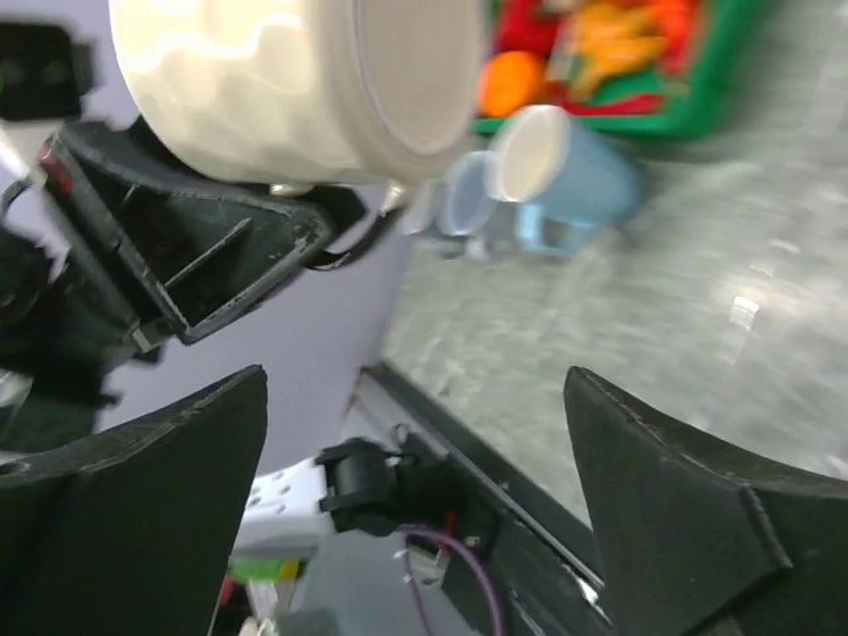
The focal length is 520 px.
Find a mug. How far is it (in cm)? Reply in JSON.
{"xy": [296, 93], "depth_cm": 13.6}
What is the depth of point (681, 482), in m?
0.08
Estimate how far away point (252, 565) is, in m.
0.84
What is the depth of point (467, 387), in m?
0.61
